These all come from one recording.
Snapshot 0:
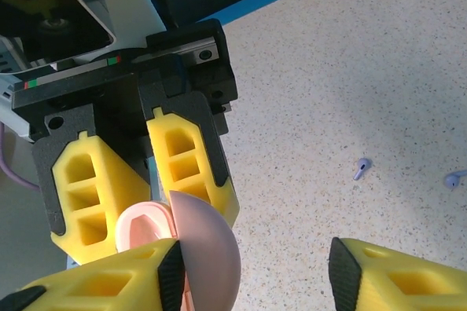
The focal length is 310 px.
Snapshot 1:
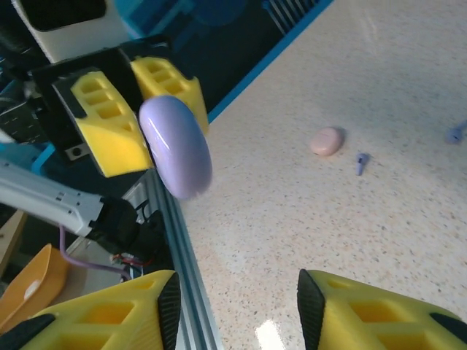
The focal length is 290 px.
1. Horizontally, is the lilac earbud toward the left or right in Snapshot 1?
Right.
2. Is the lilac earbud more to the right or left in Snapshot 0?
Right.
